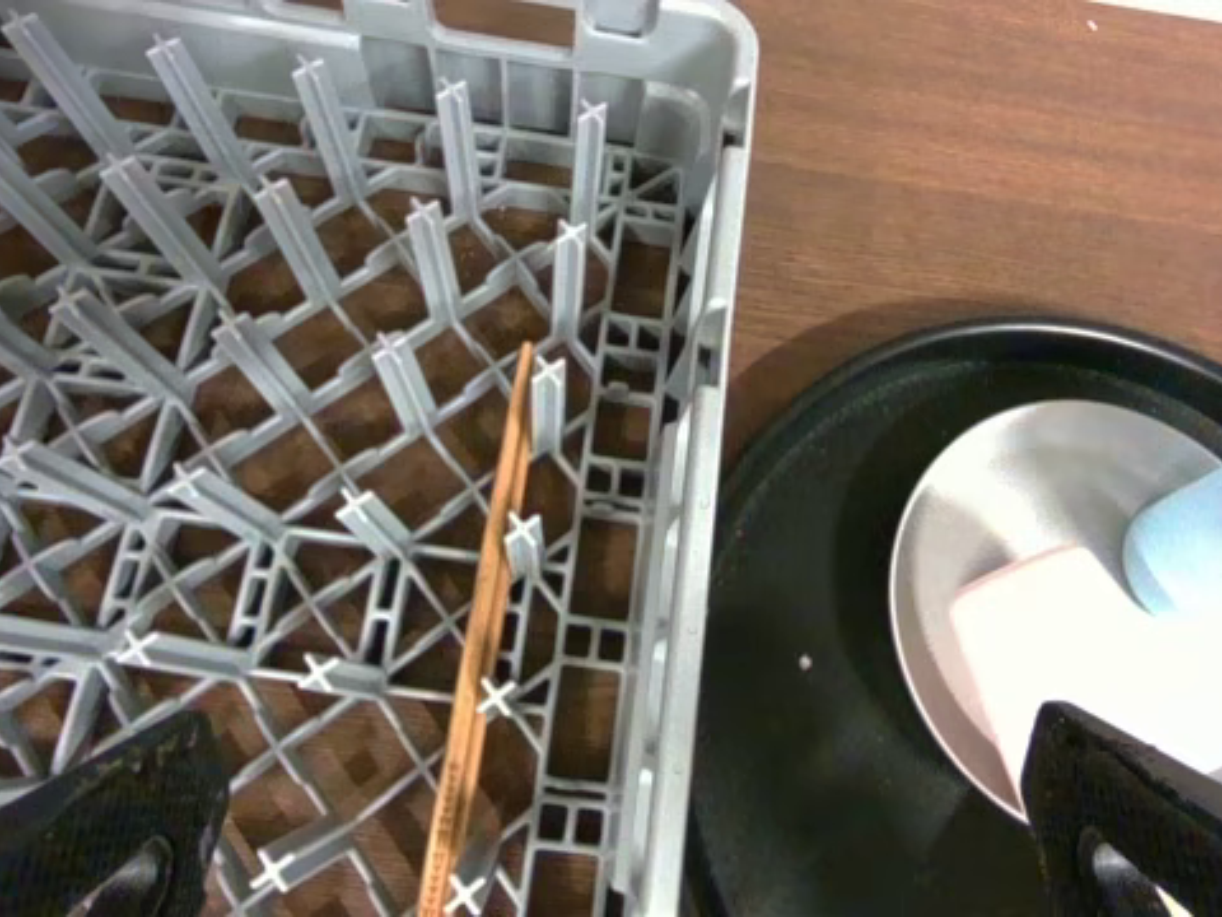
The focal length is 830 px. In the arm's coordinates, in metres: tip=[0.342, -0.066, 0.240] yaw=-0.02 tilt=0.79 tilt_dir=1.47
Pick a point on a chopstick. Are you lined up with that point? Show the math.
Chopstick: at (467, 727)
Where the gripper would land if lowered straight down: (571, 744)
Gap right in the image ~ -0.039 m
Gap up in the image ~ 0.005 m
Image right, in the arm's axes = (cos(yaw), sin(yaw)) = (cos(-0.02), sin(-0.02)) = (1.000, -0.020)
Image up, in the arm's axes = (-sin(yaw), cos(yaw)) = (0.020, 1.000)
Move = gap right * image right + gap up * image up = -0.039 * (1.000, -0.020) + 0.005 * (0.020, 1.000) = (-0.039, 0.006) m
New position = tip + move = (0.342, -0.066) + (-0.039, 0.006) = (0.303, -0.060) m
Distance to move = sqrt((-0.039)**2 + 0.006**2) = 0.039 m
Lined up (within 0.02 m)? 0.039 >= 0.02, so no
